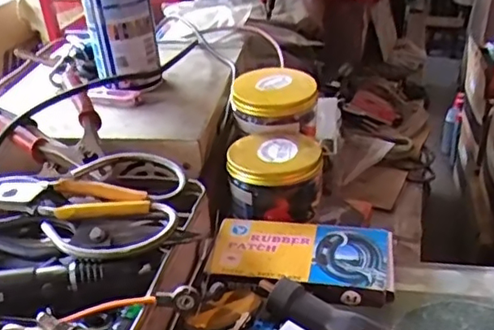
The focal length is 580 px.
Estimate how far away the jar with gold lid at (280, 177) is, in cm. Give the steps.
Edges: (226, 171), (322, 171)
True span: about 8.5 cm
Span in pixels = 322 - 226 = 96 px
Depth = focal length * true span / span in pixels = 580 * 8.5 / 96 = 51.4 cm
